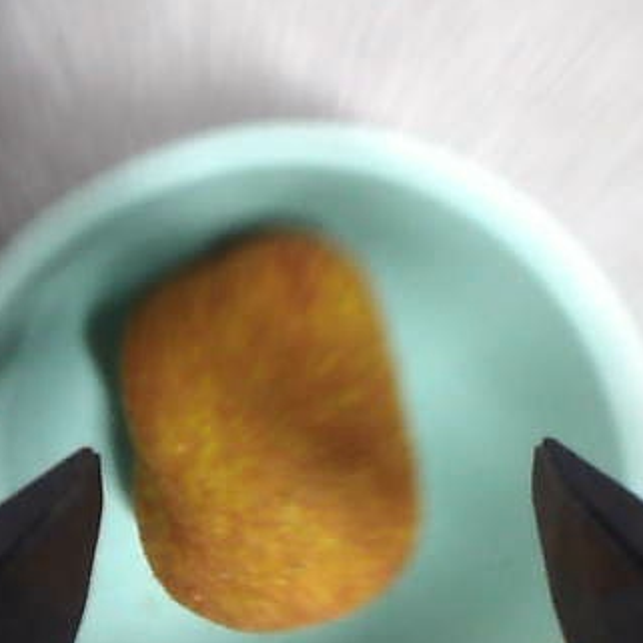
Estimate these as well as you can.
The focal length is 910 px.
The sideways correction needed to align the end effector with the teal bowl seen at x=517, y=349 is 3.7 centimetres right.
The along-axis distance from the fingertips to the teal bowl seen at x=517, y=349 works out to 5.3 centimetres.
